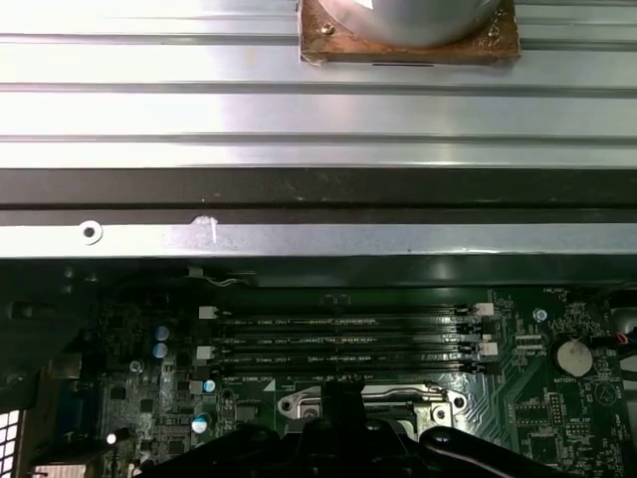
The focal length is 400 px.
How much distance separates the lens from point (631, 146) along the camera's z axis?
0.274 meters

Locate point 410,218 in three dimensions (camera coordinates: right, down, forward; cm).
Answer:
(1.9, -0.5, 8.2)

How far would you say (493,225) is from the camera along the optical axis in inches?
3.26

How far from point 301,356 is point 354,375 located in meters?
0.032

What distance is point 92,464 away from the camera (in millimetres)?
184

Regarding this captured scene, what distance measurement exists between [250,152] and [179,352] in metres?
0.133

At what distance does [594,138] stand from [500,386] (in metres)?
0.187

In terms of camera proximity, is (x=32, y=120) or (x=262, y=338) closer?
(x=262, y=338)

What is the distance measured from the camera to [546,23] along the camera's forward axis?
294 millimetres

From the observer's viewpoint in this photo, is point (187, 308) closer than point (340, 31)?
Yes

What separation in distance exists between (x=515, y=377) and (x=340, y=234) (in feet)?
0.635

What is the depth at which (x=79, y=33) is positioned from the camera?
280 mm

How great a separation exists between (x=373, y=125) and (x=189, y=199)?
8.53 inches

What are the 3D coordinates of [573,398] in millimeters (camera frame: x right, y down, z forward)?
(145, 87, 220)

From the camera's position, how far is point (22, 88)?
0.875 ft

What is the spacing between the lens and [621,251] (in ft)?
0.271

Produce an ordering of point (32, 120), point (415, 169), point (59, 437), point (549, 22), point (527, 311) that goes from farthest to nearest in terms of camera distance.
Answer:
point (549, 22) → point (32, 120) → point (527, 311) → point (59, 437) → point (415, 169)

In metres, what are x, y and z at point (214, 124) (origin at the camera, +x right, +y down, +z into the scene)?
(-0.070, -0.081, 0.267)

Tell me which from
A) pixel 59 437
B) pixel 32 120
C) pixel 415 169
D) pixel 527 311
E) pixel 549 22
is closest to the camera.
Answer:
pixel 415 169

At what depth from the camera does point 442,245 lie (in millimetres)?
81

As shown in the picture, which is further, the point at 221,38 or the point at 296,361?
the point at 221,38

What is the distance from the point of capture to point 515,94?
283 mm

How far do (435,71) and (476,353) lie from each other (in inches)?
7.81
